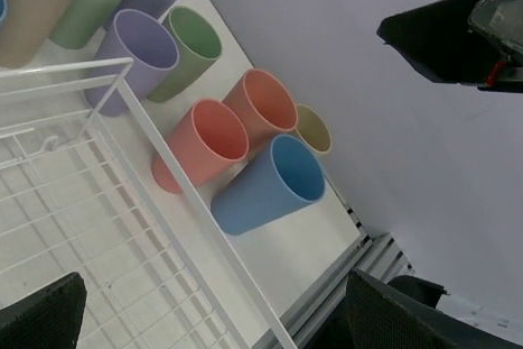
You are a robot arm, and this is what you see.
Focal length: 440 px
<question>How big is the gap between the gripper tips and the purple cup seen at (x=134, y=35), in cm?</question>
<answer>42.3 centimeters</answer>
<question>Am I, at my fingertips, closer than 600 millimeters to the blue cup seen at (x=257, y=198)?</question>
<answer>yes</answer>
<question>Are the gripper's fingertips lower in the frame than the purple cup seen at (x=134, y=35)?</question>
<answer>yes</answer>
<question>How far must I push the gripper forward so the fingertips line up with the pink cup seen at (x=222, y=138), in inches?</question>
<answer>12.8 inches</answer>
